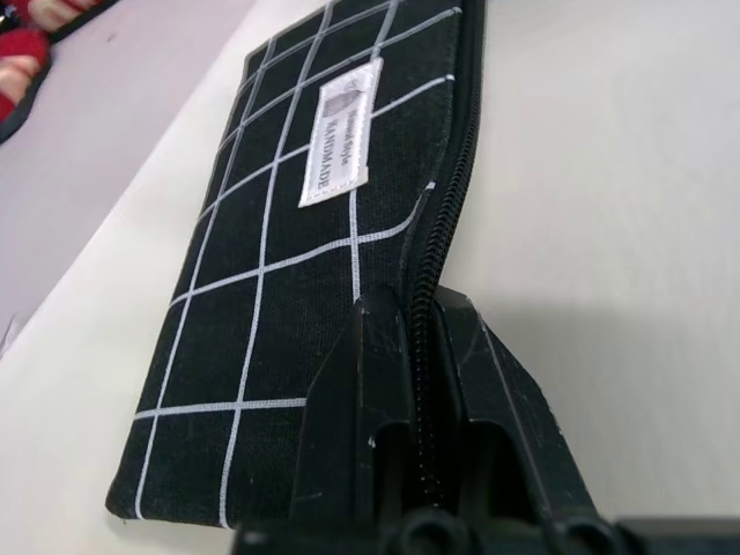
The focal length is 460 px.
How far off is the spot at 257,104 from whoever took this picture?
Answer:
192 mm
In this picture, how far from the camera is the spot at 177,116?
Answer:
284 mm
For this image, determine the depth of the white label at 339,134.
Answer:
147 mm
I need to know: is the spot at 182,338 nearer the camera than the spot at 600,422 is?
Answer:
No
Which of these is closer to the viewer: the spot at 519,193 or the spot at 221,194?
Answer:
The spot at 519,193
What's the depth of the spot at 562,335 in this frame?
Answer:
110 mm
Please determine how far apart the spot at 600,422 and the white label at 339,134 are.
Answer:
110 mm
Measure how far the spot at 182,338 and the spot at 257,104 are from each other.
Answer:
103 mm
